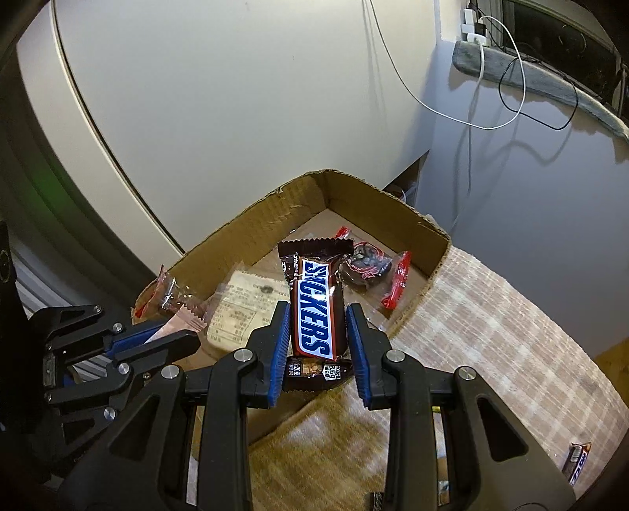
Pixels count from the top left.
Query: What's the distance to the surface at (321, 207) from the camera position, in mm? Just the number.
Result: 294
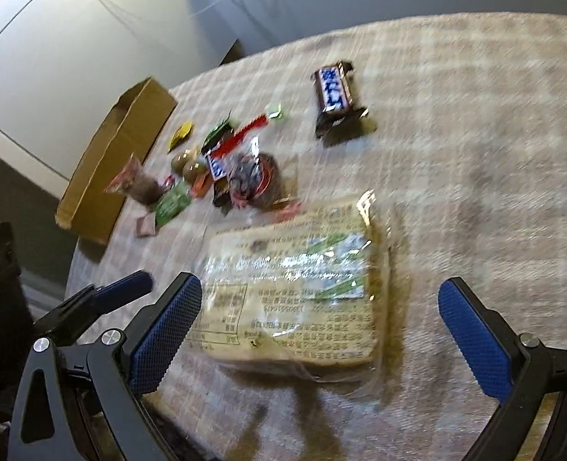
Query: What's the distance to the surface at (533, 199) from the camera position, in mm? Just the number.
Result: 107
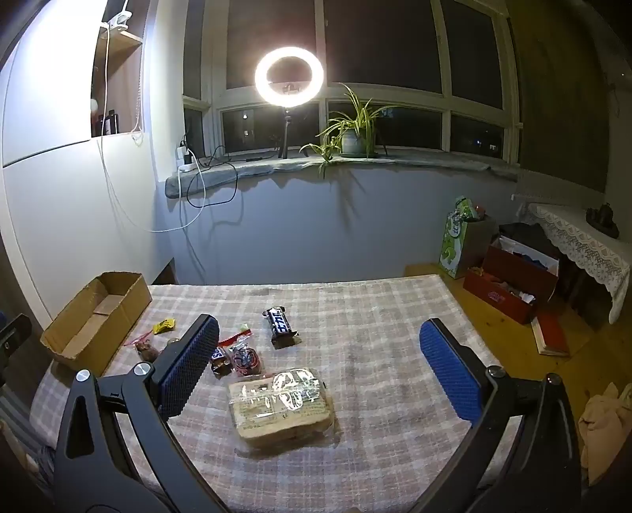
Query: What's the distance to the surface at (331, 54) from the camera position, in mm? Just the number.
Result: 1203
